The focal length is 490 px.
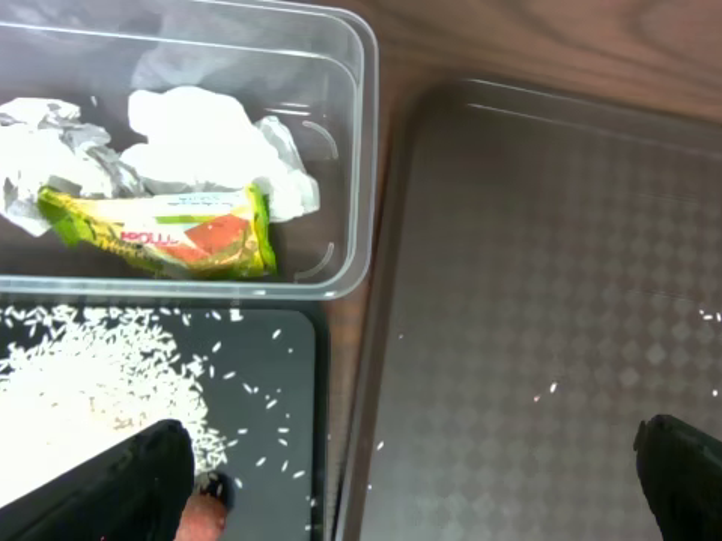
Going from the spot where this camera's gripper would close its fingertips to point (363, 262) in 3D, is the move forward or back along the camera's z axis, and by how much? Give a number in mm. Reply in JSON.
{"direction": "forward", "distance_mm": 116}

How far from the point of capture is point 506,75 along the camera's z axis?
326 millimetres

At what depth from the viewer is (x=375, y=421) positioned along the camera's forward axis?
29.9 cm

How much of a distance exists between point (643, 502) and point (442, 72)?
0.31 m

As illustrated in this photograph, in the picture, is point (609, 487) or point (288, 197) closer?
point (288, 197)

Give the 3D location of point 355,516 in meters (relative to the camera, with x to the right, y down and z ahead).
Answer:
(-0.003, 0.147, 0.292)

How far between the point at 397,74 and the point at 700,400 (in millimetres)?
300

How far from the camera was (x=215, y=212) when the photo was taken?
10.71 inches

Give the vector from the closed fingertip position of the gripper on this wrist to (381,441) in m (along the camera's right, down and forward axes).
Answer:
(0.004, 0.070, 0.203)

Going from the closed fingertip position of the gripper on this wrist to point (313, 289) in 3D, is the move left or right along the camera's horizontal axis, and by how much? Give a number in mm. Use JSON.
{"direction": "left", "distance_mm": 29}

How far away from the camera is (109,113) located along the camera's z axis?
1.028ft

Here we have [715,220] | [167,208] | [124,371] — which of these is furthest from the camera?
[715,220]

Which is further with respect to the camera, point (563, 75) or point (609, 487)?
point (563, 75)

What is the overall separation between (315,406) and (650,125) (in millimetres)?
296

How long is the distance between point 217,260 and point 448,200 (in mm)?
147

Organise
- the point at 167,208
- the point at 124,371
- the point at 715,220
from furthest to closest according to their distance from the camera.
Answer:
the point at 715,220, the point at 124,371, the point at 167,208

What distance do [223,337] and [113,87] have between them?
6.52 inches

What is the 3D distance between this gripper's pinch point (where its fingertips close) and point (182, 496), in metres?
0.04

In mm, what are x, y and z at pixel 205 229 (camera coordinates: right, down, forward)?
(-83, -22, 272)

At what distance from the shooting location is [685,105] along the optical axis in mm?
329

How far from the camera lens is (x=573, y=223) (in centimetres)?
31.7

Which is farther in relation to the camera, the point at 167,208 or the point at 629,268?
the point at 629,268

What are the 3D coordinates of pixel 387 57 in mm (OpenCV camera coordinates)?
(18, -142, 326)

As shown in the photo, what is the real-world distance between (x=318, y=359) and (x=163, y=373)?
0.292 ft

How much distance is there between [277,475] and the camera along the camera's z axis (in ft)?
0.96

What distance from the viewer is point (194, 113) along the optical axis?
11.46 inches

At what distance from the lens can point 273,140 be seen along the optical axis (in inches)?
11.49
